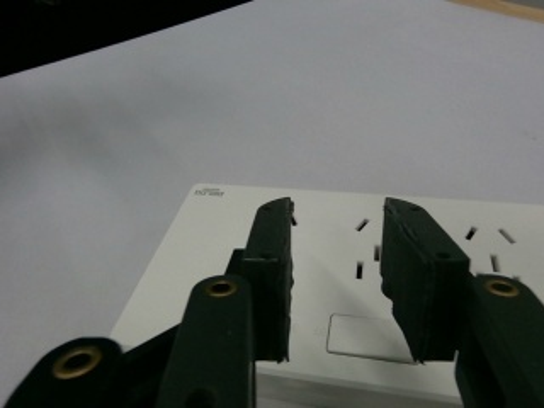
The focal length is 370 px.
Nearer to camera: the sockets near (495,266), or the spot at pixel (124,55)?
sockets near (495,266)
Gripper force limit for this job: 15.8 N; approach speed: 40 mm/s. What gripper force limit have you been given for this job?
15.8 N
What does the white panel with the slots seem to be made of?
It seems to be made of smooth, hard plastic.
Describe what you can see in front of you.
My two dark gripper fingers are open over a white, flat panel with small dark slots and a rectangular outline on its face. The panel lies on a plain pale grey surface. A black area fills the top left corner, and a bit of tan edge shows at the top right.
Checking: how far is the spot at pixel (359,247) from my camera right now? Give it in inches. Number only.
5.8
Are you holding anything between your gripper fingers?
No, there is nothing held between my gripper fingers.
